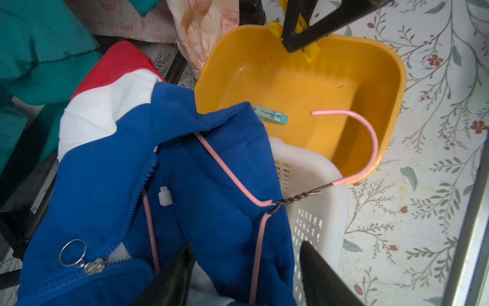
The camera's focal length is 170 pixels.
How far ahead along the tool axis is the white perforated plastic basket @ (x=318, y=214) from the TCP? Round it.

2in or so.

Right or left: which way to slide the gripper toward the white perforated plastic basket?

The answer is right.

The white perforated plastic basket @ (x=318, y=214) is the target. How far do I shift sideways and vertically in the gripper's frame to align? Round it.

Move the gripper 3in to the right and 1in down.

